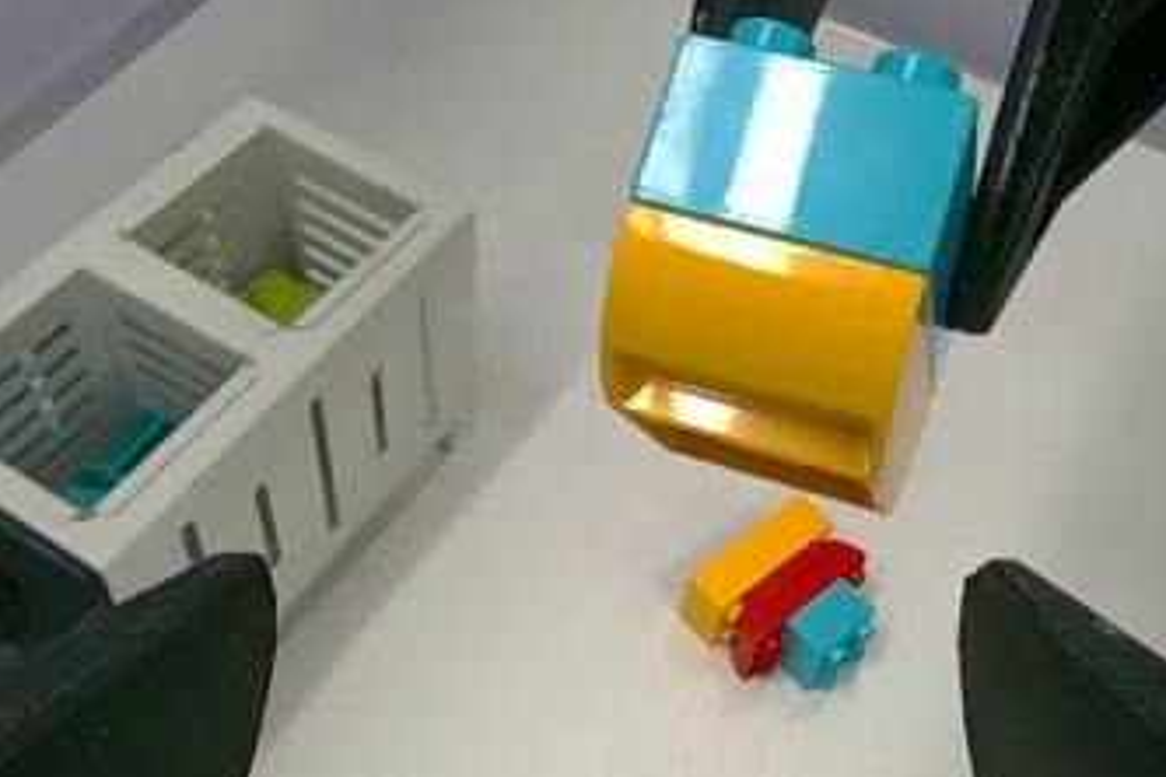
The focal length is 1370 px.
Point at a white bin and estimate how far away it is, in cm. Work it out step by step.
Pixel: (306, 418)
Endpoints: (76, 232), (369, 519)
Size in the image = √((369 − 76)² + (519 − 232)²) = 410 px
Actual size ≈ 14.9 cm
Distance = focal length × actual size / size in the image = 1370 × 14.9 / 410 = 49.8 cm
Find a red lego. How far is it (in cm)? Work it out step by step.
Pixel: (814, 568)
Endpoints: (731, 659), (850, 545)
Size in the image = √((850 − 731)² + (659 − 545)²) = 165 px
Actual size ≈ 6.5 cm
Distance = focal length × actual size / size in the image = 1370 × 6.5 / 165 = 54.0 cm
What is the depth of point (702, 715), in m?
0.527
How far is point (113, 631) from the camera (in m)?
0.116
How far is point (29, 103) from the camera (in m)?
0.697
